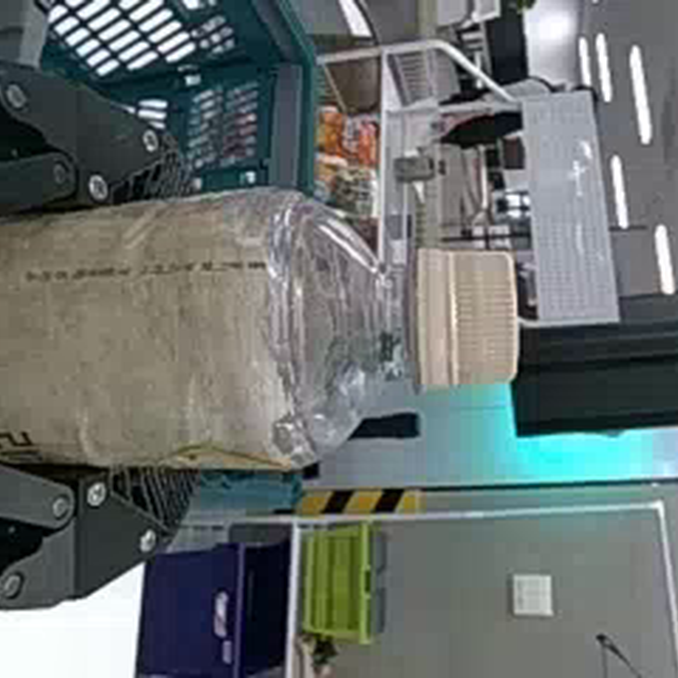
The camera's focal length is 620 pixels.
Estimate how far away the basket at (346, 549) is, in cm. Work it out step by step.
Real size ≈ 31.5 cm
Opposite edges: (344, 529), (344, 639)
Apparent size = 639 - 529 = 110 px
Depth = focal length · real size / apparent size = 620 · 31.5 / 110 = 177.5 cm
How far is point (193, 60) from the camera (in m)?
0.601
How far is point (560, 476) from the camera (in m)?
2.157
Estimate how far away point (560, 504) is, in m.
2.118
